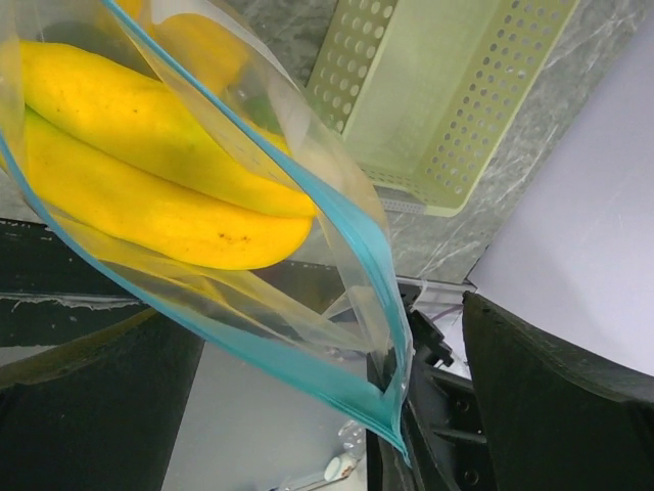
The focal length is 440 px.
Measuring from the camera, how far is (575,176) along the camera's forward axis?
28.79 inches

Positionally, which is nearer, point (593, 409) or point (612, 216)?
point (593, 409)

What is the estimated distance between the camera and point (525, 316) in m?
0.763

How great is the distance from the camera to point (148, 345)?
0.358 feet

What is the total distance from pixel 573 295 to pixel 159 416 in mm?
749

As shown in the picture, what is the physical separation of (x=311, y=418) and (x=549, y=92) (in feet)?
2.103

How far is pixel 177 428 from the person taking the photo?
129 mm

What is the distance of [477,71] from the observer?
1.564 feet

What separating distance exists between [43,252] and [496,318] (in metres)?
0.359

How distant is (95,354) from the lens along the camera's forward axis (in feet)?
0.301

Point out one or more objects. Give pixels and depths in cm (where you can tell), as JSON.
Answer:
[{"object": "zip-top bag", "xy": [327, 184]}, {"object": "yellow bananas", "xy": [143, 195], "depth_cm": 18.5}]

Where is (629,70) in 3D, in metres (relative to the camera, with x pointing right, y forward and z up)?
(0.495, 0.690, 0.287)

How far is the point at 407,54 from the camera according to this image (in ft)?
1.419

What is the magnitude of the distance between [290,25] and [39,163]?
241 millimetres

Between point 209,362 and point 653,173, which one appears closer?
point 209,362

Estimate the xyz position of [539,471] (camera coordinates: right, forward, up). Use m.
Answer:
(0.043, 0.086, -0.045)

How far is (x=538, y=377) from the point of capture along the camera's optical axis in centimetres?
8.6

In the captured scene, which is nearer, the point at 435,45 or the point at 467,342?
the point at 467,342
